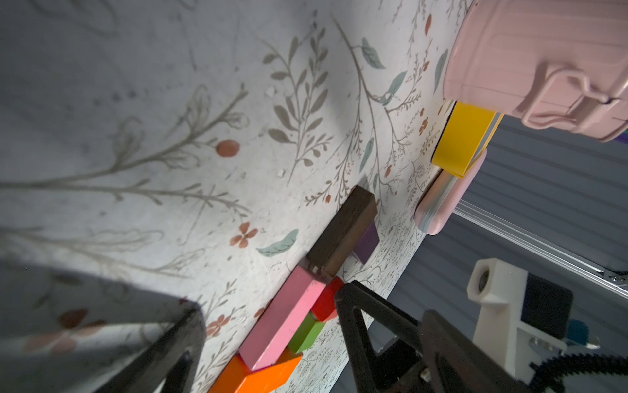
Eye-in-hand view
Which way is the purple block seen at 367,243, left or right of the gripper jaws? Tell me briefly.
Pretty sure it's right.
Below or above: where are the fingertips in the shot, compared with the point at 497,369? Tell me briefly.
In the shot, the fingertips are above the point at 497,369.
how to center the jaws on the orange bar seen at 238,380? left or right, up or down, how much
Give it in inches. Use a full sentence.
1.7 inches to the left and 2.3 inches down should do it.
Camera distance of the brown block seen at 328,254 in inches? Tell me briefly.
That's 5.7 inches.
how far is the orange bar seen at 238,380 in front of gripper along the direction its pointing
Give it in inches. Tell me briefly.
0.3 inches along the approach axis.
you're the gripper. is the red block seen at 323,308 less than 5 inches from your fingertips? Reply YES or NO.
YES
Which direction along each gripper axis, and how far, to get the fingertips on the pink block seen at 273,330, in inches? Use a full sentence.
It's 1.0 inches to the left, 1.6 inches down and 0.9 inches forward.
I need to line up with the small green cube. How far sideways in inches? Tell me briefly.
0.1 inches to the left, roughly.
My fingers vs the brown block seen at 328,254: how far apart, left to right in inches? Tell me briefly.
0.4 inches to the right, approximately.
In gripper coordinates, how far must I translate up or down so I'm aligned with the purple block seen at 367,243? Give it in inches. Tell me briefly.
Go 1.3 inches down.
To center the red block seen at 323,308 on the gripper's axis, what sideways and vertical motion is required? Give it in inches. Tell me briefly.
It's 0.3 inches to the right and 1.8 inches down.
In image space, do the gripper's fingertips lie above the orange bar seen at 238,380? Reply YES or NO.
YES.
